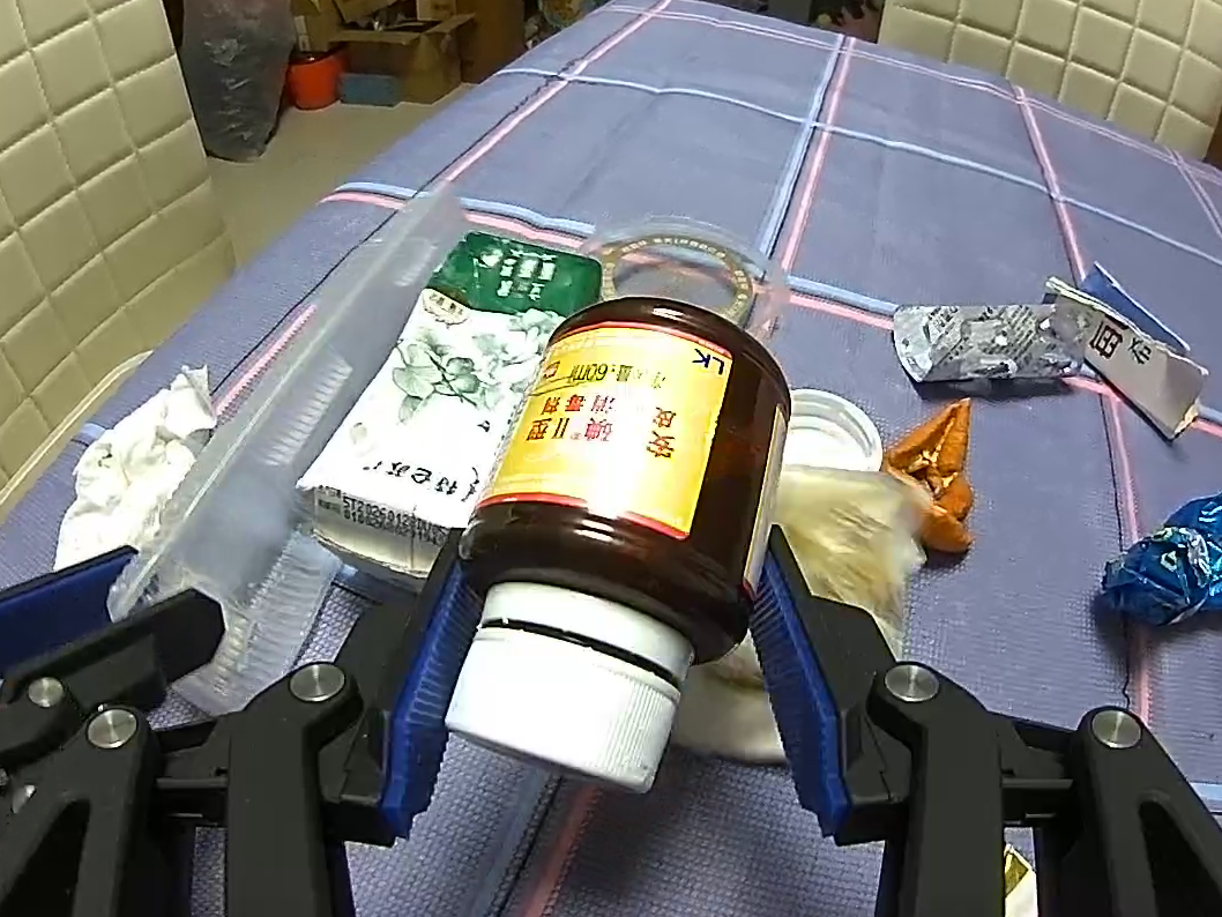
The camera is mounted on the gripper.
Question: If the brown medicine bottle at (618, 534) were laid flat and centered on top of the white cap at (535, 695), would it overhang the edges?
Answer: Yes

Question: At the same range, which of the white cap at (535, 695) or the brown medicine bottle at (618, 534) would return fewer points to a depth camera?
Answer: The white cap

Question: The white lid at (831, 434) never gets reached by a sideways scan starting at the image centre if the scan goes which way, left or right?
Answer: Left

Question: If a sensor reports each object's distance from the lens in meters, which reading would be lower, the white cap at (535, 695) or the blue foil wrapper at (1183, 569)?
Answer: The white cap

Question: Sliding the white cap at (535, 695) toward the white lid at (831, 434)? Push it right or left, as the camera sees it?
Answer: Right

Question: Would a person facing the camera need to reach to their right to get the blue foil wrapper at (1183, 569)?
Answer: No

